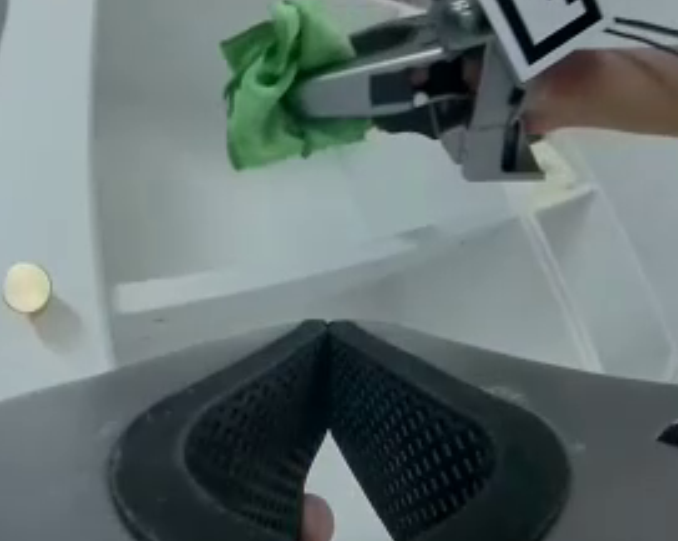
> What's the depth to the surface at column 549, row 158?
approximately 48.9 centimetres
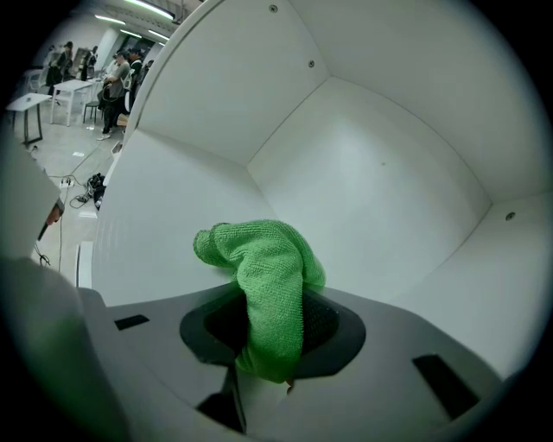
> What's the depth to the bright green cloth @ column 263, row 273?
approximately 8.0 centimetres
